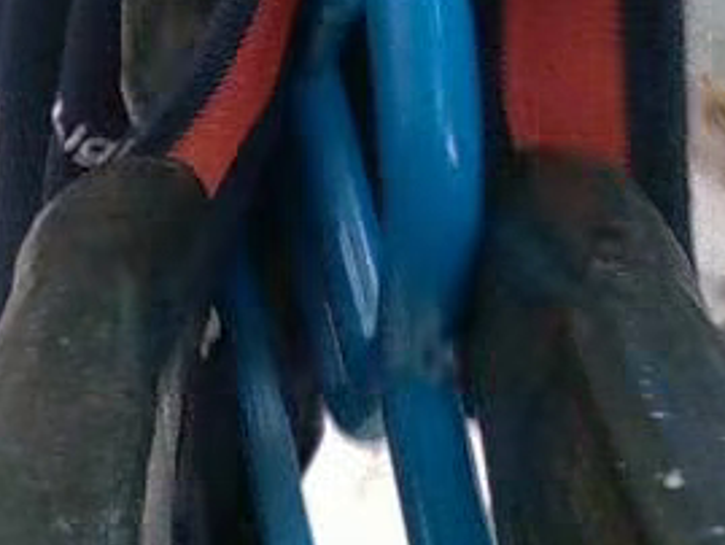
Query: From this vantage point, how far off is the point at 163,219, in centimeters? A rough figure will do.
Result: Approximately 9 cm.
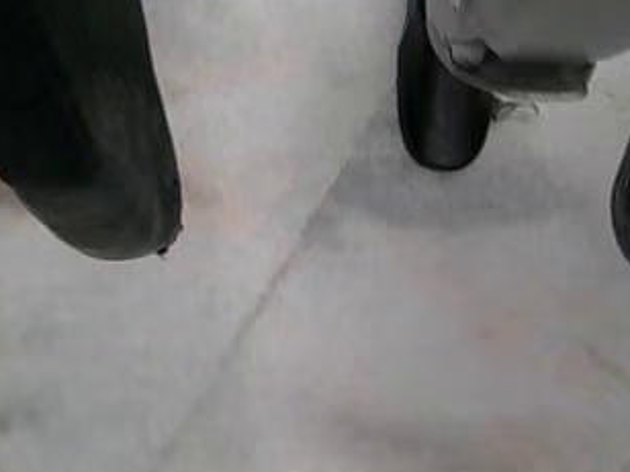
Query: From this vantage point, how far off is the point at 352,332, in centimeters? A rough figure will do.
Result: Approximately 63 cm.
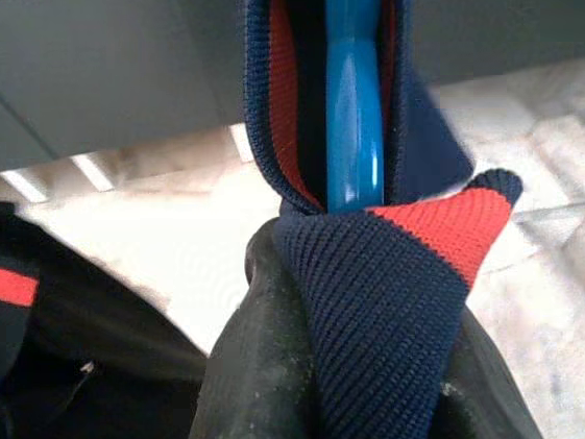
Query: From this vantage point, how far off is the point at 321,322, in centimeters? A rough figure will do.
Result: Approximately 6 cm.
